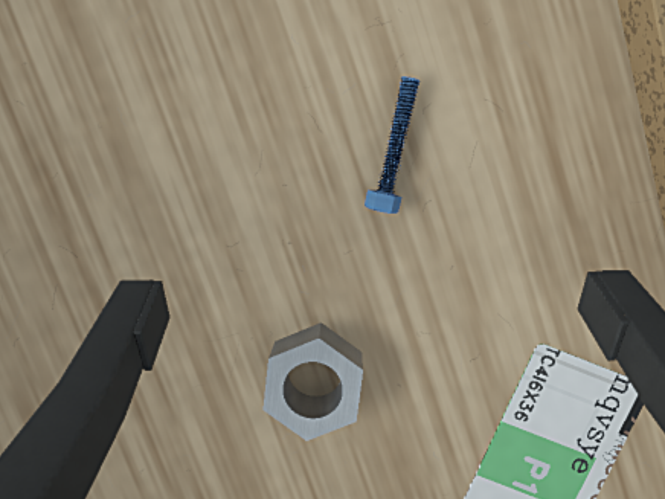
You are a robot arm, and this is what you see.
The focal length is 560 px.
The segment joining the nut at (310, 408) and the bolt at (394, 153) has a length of 0.113 m.
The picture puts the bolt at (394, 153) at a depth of 0.221 m.
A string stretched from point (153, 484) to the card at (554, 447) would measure 0.183 m.
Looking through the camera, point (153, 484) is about 0.261 m away.
